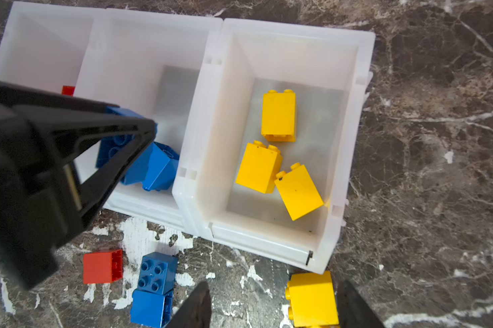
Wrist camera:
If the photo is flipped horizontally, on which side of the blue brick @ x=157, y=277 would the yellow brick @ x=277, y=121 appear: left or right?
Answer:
Left
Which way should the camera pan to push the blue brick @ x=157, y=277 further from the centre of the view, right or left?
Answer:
Right
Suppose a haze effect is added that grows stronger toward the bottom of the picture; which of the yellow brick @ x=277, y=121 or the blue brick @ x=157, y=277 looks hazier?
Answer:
The blue brick
